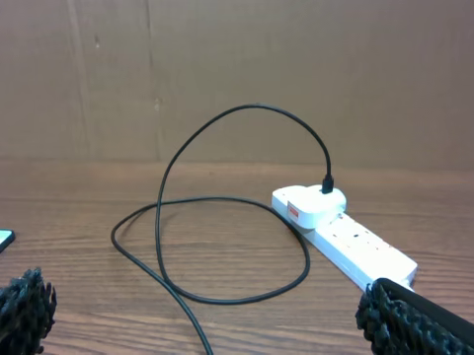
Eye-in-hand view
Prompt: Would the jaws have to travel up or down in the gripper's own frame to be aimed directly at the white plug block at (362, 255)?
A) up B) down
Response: B

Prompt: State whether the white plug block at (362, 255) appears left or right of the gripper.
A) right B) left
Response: A

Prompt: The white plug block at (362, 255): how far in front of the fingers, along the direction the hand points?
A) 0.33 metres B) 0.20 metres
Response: B

